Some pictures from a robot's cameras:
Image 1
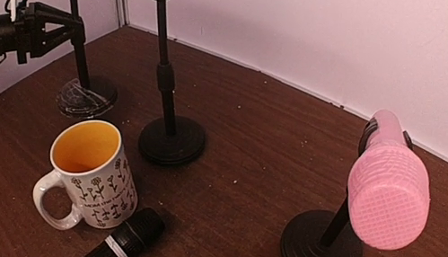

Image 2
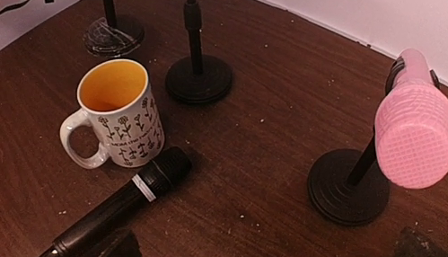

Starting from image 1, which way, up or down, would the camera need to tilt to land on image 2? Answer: Down.
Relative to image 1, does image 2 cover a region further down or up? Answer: Down.
